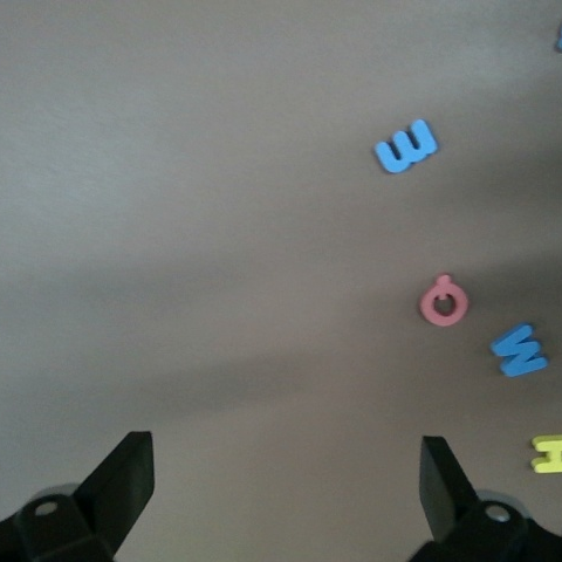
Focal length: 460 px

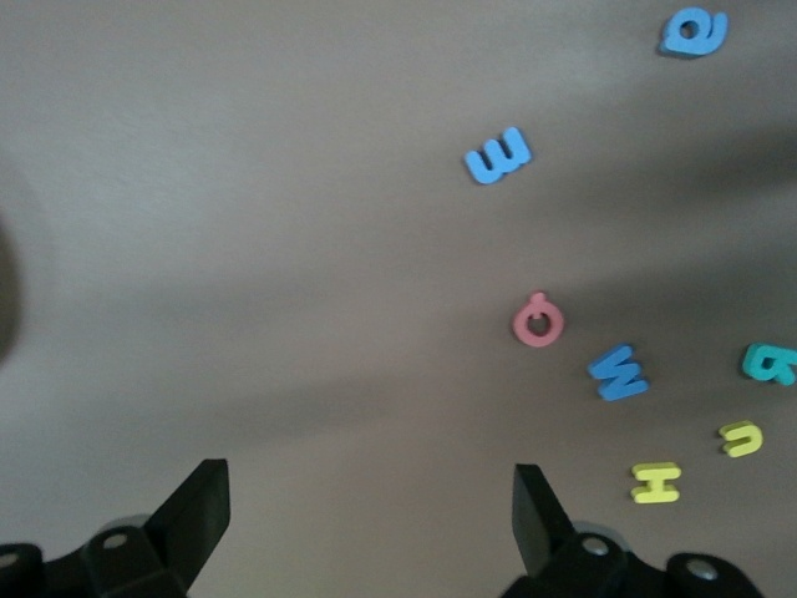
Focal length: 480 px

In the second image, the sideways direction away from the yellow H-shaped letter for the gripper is left.
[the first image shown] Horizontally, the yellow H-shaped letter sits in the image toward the right.
